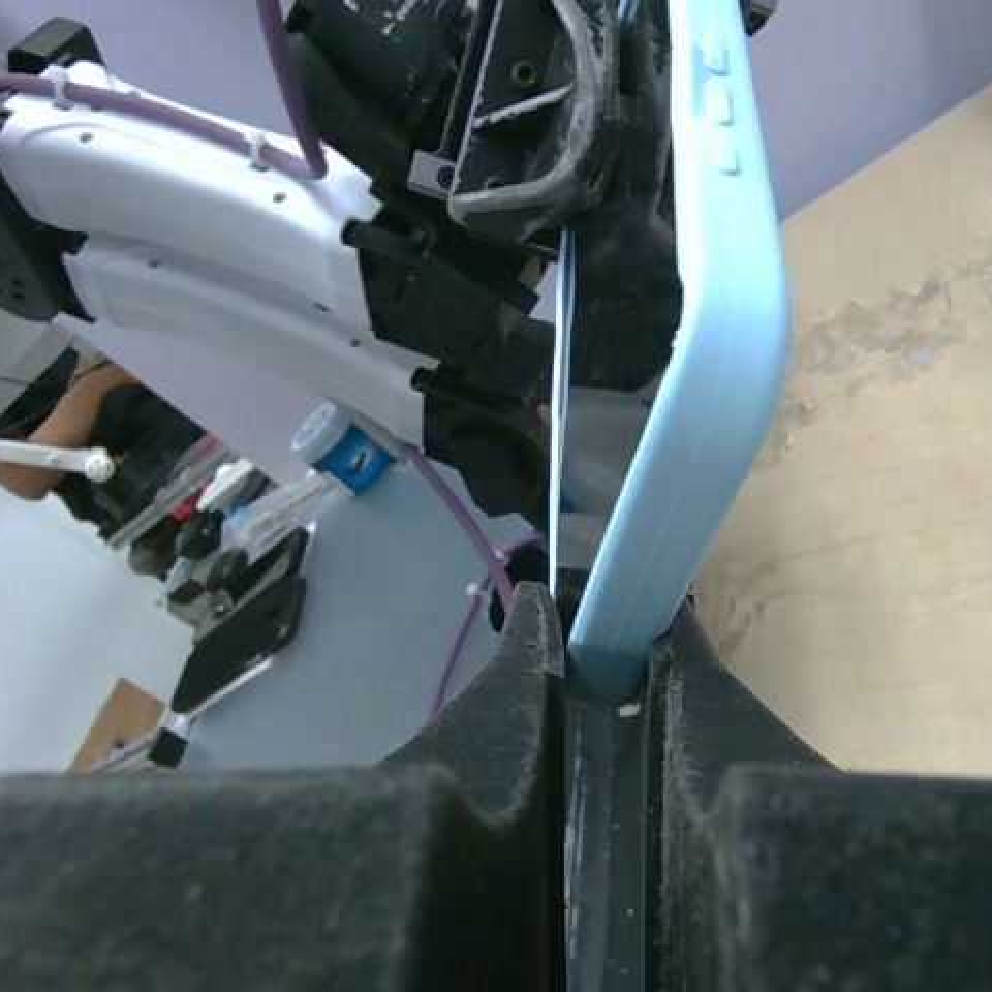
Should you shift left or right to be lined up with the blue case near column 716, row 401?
right
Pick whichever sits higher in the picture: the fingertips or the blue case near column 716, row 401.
the blue case near column 716, row 401
